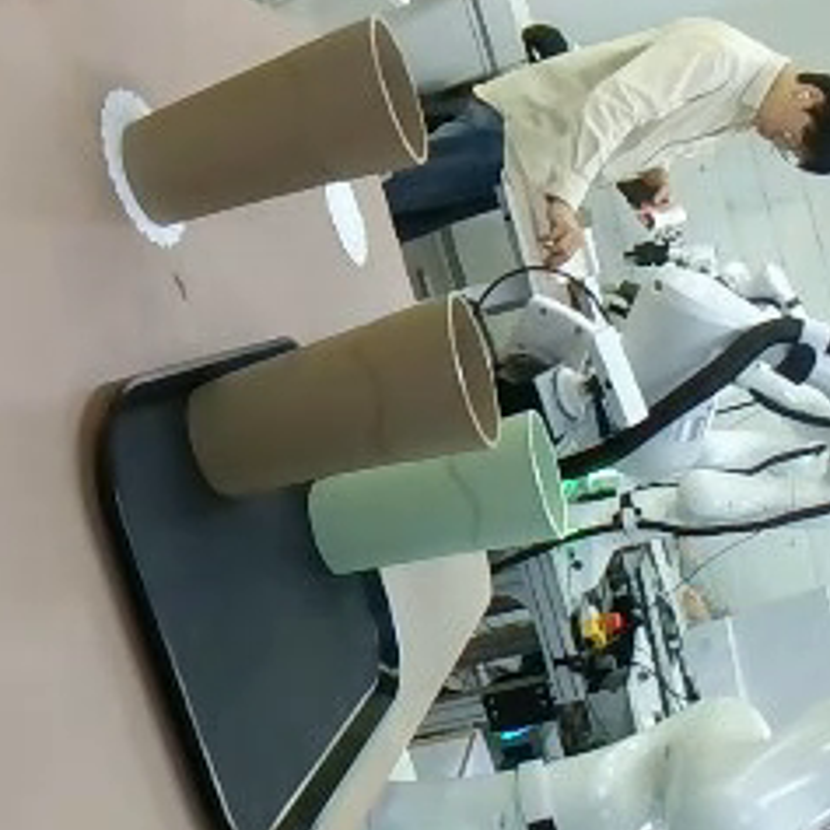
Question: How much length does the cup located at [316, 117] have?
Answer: About 6.4 inches

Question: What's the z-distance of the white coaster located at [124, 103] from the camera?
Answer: About 26.7 inches

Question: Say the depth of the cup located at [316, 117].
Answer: About 24.9 inches

